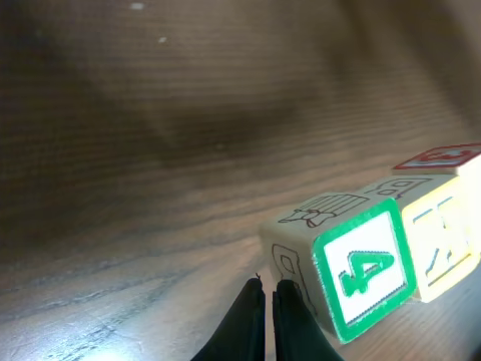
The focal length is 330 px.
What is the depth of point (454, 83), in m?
0.332
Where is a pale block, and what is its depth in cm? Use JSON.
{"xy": [335, 244], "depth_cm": 8.0}
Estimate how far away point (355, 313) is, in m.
0.082
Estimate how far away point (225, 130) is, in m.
0.174
